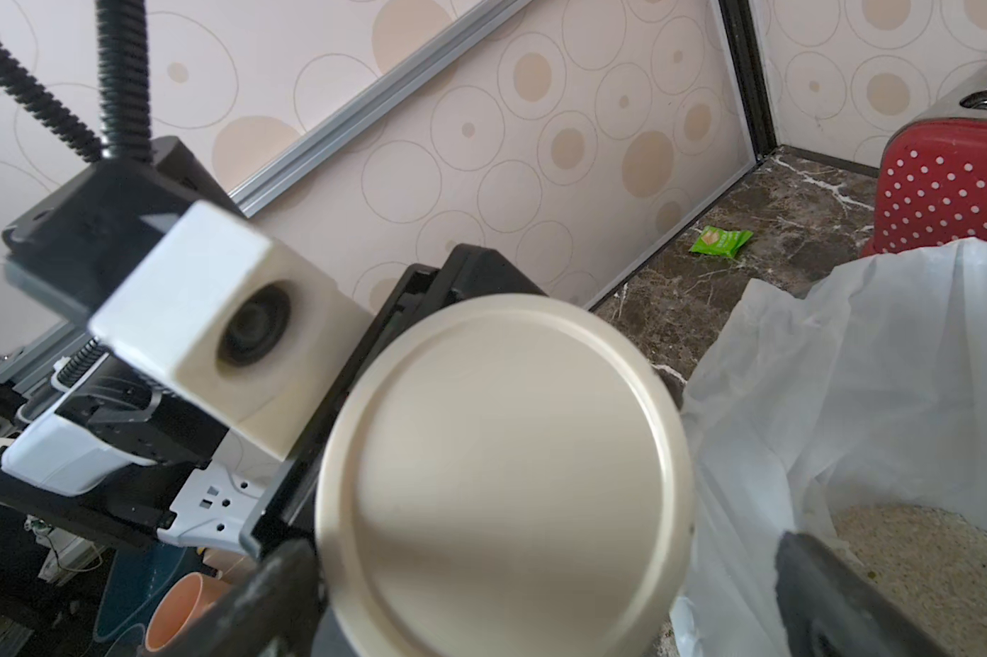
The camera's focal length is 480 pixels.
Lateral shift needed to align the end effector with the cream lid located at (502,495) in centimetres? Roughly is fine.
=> left: 1
